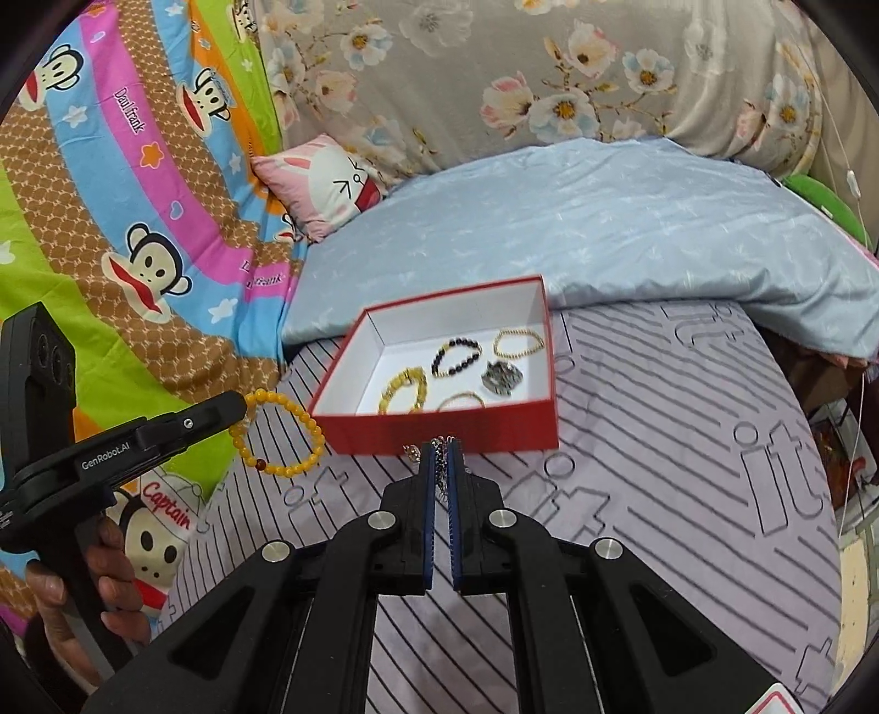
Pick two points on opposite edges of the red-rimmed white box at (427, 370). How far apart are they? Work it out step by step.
True size ≈ 24.7 cm
Endpoints: (324, 377), (552, 362)
Size in the image = √((552 − 324)² + (377 − 362)²) = 228 px
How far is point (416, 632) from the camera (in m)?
0.20
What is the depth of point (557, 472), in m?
0.26
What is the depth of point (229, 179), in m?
0.65
